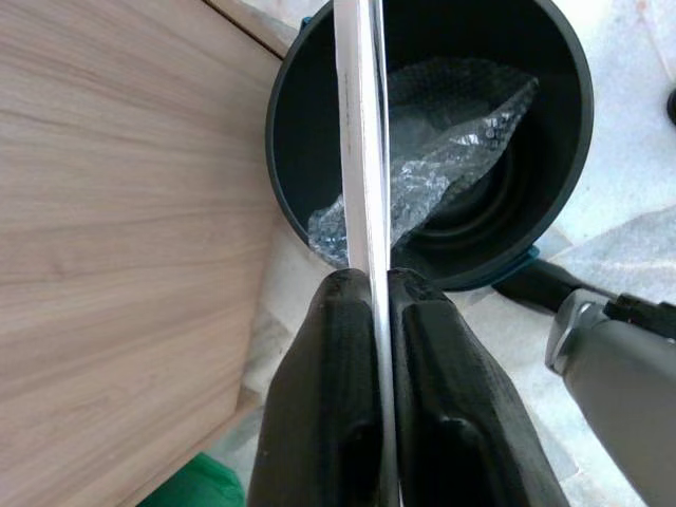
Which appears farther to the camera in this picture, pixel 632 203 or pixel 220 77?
pixel 632 203

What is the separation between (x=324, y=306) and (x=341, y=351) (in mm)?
10

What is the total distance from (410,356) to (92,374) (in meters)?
0.429

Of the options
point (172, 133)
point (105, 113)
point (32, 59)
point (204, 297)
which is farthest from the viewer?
point (204, 297)

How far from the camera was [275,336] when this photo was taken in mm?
752

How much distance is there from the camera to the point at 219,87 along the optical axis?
18.25 inches

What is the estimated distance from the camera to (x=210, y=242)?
526mm

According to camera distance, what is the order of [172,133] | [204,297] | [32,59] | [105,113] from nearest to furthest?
1. [32,59]
2. [105,113]
3. [172,133]
4. [204,297]

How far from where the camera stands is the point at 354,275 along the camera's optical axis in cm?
8.5

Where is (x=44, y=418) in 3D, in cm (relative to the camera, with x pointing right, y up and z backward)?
(-25.2, -14.3, -36.8)

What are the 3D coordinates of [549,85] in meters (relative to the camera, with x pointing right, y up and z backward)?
(0.187, 0.148, -0.380)

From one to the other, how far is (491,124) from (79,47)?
348 mm

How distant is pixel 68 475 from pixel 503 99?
1.871 feet

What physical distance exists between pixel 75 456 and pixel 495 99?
55.7cm

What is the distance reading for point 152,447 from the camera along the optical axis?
529mm

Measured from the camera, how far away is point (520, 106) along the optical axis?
1.347ft

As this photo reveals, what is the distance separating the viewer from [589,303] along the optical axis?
0.400 m

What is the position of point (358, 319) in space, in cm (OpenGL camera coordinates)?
(0.3, -1.1, -6.8)

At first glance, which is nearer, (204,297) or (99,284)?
(99,284)

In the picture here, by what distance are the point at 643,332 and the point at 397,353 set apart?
0.334 m

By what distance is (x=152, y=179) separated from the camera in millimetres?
410

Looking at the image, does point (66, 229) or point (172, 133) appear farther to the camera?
point (172, 133)

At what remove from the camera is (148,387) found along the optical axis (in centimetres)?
49.0
